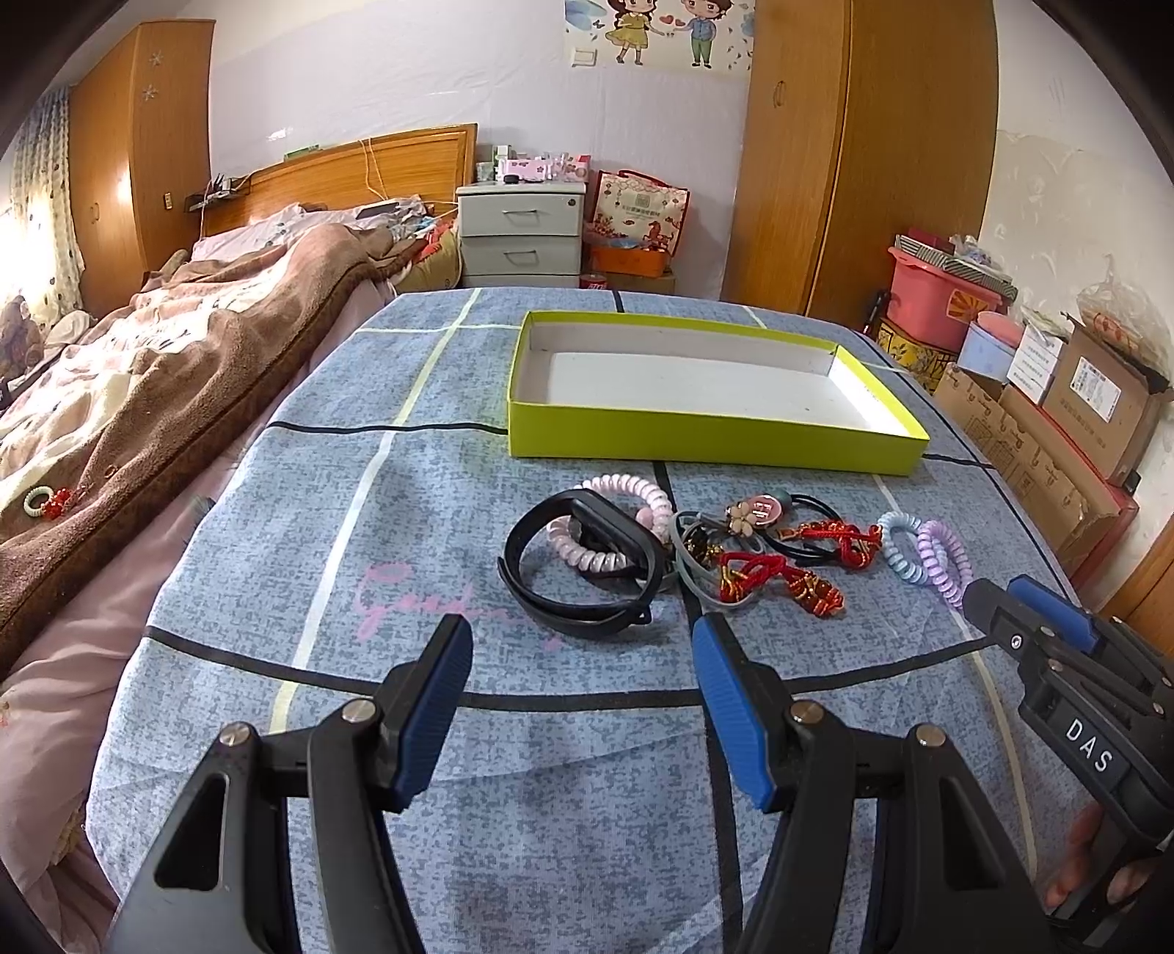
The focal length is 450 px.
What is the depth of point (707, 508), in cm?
22.1
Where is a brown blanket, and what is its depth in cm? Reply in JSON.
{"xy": [238, 326], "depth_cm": 50.8}
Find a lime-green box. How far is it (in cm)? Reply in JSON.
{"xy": [596, 385], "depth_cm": 30.6}
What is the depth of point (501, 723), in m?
0.137
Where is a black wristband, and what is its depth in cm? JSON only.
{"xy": [588, 621], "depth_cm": 16.0}
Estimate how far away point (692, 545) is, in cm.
19.1
